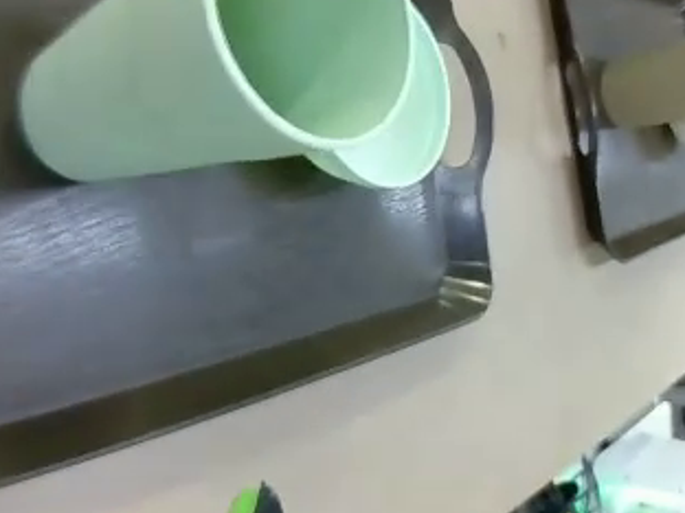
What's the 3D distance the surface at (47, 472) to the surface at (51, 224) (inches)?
~4.1 inches
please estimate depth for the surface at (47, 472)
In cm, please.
That's 29.9 centimeters.
